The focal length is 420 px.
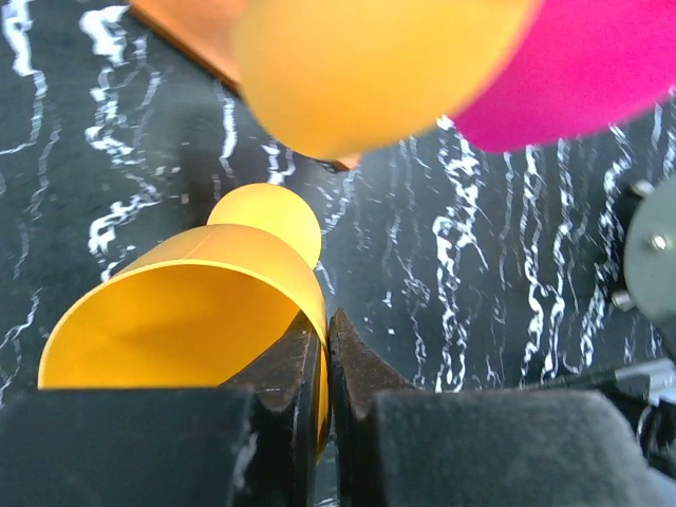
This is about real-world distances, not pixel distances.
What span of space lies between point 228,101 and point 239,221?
14.3cm

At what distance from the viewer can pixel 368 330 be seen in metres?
0.416

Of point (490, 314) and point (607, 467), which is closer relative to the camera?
point (607, 467)

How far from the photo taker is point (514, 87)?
0.592 feet

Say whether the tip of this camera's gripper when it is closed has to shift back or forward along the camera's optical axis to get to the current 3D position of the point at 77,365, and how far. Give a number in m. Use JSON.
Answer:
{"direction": "back", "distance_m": 0.029}

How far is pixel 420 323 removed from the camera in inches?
17.42

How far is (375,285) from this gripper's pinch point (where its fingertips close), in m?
0.270

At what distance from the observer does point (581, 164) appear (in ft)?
1.716

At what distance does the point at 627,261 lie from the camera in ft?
1.765

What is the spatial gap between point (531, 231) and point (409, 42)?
0.446 meters

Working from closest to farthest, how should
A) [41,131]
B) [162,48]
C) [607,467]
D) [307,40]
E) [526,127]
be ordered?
[607,467] → [307,40] → [526,127] → [41,131] → [162,48]

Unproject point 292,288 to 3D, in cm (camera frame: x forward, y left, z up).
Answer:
(11.4, 1.1, -0.9)

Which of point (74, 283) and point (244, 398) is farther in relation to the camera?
point (74, 283)

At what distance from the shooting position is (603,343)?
57.7 centimetres

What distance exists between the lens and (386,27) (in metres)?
0.112

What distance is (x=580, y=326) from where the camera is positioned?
55.3cm

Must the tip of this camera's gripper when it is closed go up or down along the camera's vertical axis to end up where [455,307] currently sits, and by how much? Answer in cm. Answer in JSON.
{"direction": "down", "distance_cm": 3.8}

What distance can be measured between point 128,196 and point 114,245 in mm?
39

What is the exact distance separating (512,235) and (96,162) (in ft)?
1.413

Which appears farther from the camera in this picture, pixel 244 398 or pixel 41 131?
pixel 41 131

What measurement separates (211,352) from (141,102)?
0.237 m

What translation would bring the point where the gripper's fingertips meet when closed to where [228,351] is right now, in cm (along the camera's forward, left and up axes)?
(1.6, 3.9, -1.9)

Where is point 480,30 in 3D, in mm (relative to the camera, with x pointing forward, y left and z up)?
(109, -40, 61)

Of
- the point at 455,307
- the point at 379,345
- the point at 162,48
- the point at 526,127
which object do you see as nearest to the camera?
the point at 526,127

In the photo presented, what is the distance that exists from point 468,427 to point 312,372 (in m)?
0.059

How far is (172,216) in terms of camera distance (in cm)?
33.1

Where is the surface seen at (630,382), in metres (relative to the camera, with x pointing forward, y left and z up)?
(0.607, -0.446, -0.188)
